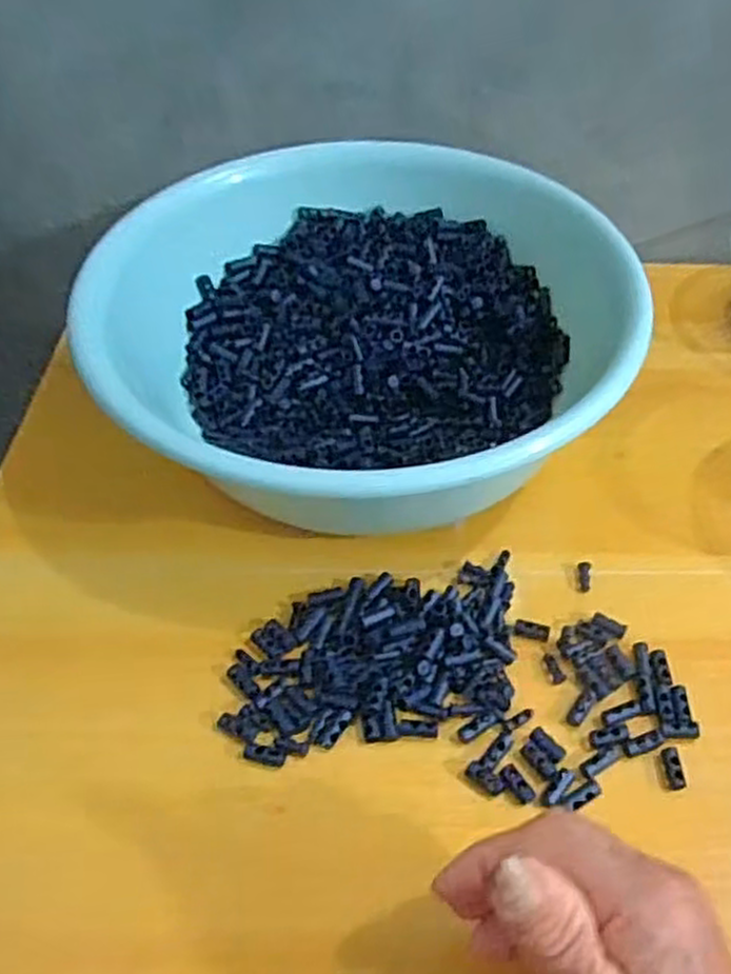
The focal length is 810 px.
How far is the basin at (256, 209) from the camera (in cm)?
47.6
